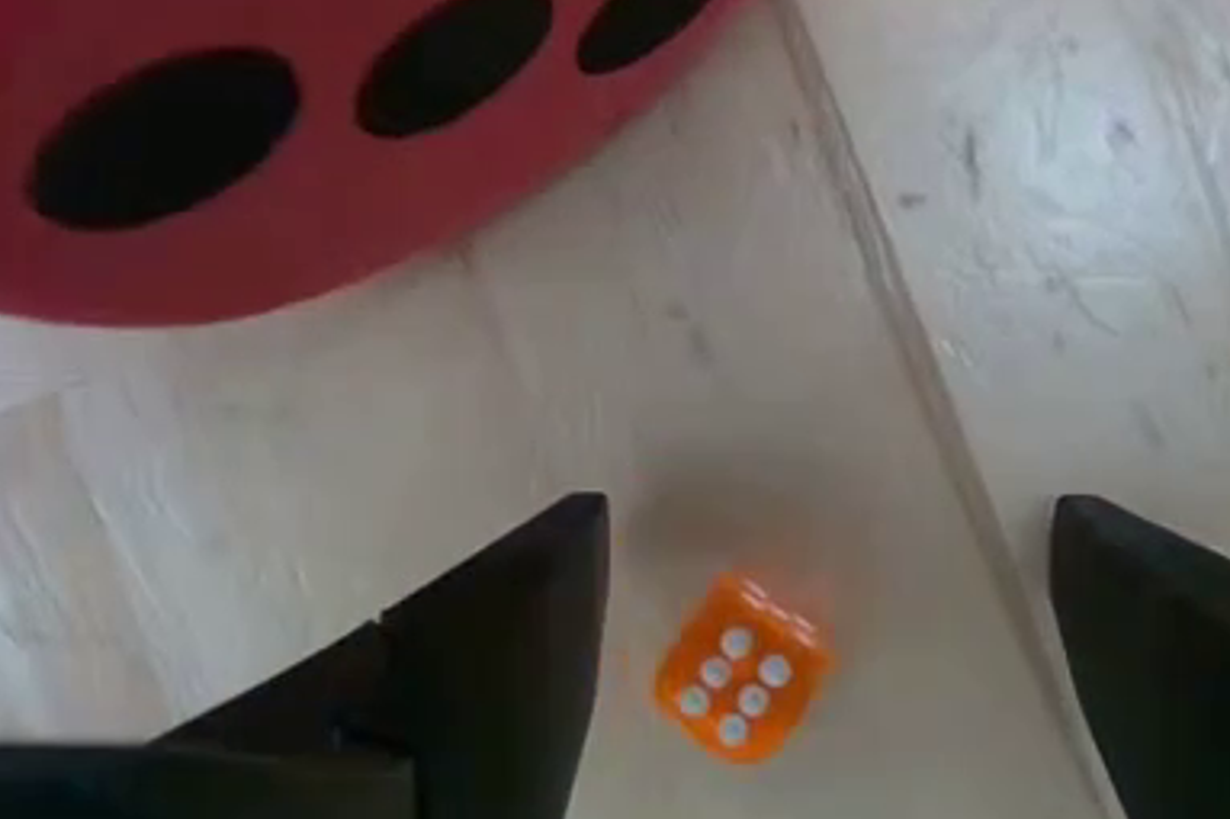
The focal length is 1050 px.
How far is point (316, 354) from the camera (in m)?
0.118
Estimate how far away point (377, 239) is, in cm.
9.5
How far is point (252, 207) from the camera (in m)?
0.075
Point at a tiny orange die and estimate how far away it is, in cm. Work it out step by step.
Pixel: (740, 666)
Endpoints: (695, 743), (782, 612)
Size in the image = √((782 - 695)² + (743 - 612)²) = 157 px
Real size ≈ 1.7 cm
Depth = focal length × real size / size in the image = 1050 × 1.7 / 157 = 11.4 cm
